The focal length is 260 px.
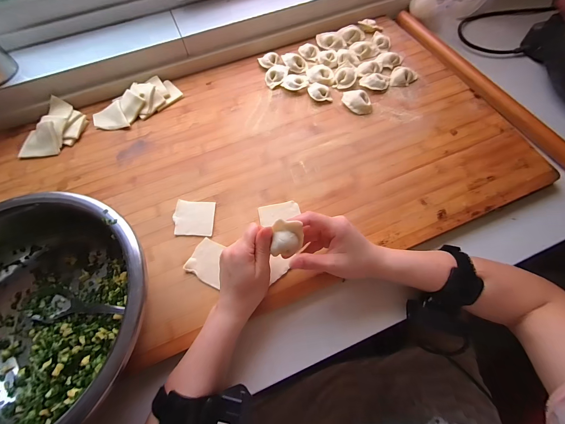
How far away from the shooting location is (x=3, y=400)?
0.290 metres

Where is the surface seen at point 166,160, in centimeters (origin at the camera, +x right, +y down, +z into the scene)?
(-19.5, -8.7, 43.3)

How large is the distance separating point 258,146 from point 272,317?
27.0 centimetres

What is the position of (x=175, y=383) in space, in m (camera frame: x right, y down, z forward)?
(-0.115, 0.184, 0.276)

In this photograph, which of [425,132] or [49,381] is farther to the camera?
[425,132]

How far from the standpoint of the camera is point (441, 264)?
0.304 m

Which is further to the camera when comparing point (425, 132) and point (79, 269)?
point (425, 132)

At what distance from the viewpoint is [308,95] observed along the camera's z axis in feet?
1.590

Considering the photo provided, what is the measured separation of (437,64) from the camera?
51.7 centimetres

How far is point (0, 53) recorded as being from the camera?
0.452 m

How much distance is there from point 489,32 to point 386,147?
1.585 feet

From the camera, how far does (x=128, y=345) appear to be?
0.790 feet

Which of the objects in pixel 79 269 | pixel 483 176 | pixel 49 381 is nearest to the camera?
pixel 49 381

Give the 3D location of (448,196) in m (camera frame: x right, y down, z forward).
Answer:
(0.254, -0.024, 0.393)

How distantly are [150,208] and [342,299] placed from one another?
0.311 m

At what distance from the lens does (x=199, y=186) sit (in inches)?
16.30

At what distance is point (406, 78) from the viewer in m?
0.489

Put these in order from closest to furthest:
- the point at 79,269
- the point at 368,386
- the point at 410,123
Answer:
1. the point at 79,269
2. the point at 410,123
3. the point at 368,386

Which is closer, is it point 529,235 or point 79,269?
point 79,269

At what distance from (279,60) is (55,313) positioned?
0.562 metres

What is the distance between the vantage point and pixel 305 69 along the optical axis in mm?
517

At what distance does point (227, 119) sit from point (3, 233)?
34.8 centimetres

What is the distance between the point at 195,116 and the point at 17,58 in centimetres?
34.5
